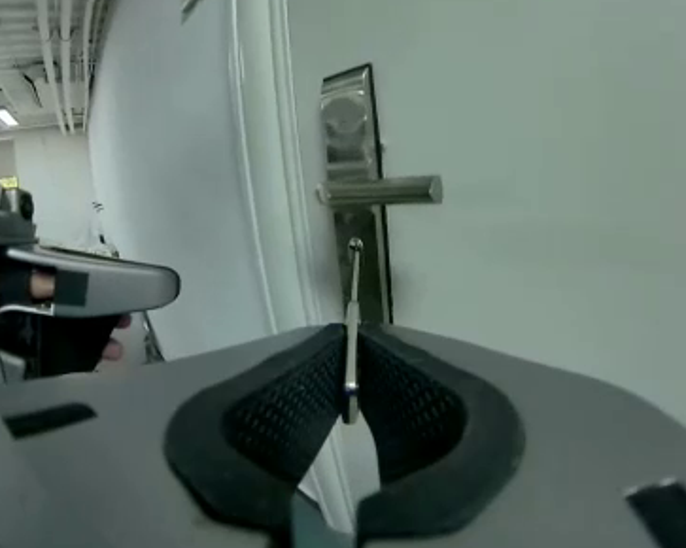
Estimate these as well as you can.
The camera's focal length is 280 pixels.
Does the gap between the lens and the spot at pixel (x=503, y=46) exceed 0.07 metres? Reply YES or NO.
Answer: YES
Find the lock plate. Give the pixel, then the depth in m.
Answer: (x=352, y=146), 0.277 metres
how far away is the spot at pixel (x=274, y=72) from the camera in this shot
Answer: Its depth is about 0.314 metres.
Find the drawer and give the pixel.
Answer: I can't find the drawer in this picture.
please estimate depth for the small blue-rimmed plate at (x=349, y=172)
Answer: I don't see any small blue-rimmed plate in this image.
